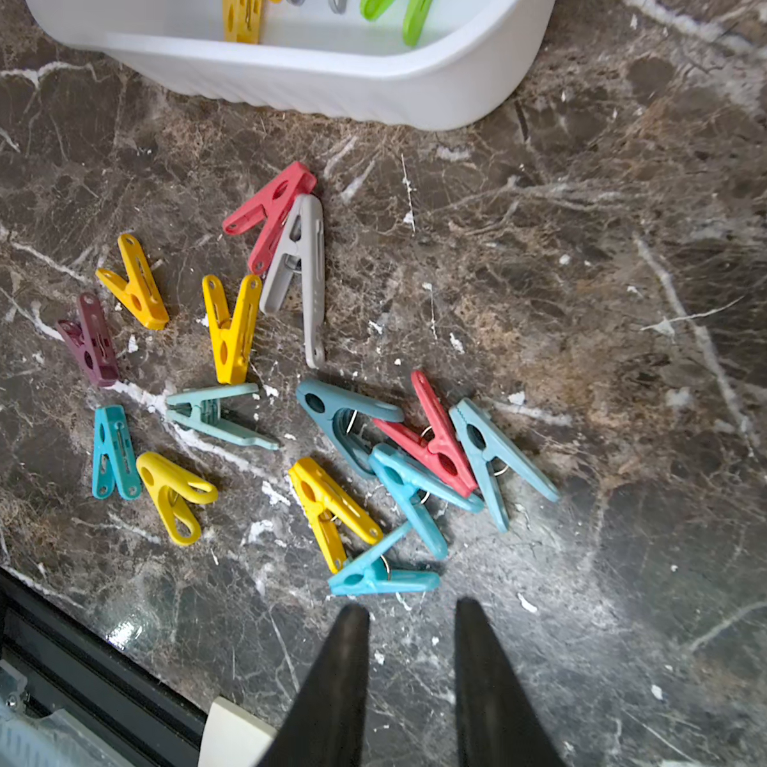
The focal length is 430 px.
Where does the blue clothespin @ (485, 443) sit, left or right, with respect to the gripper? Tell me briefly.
The blue clothespin @ (485, 443) lies to the gripper's right.
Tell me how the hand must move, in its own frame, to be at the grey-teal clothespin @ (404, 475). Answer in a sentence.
Move the gripper 0.003 meters to the left, 0.036 meters down and 0.095 meters forward.
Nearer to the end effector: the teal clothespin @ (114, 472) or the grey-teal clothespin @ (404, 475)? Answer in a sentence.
Among the grey-teal clothespin @ (404, 475) and the teal clothespin @ (114, 472), the end effector's fingertips are closer to the grey-teal clothespin.
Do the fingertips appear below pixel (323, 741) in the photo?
No.
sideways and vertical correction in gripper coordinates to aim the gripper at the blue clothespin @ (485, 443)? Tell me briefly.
Move 0.033 meters to the right and 0.021 meters down.
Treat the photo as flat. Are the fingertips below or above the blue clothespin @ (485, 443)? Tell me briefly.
The fingertips appear below the blue clothespin @ (485, 443) in the photo.
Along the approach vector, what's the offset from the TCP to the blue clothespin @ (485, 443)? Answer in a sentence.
The axial distance from the jaws to the blue clothespin @ (485, 443) is 0.097 meters.
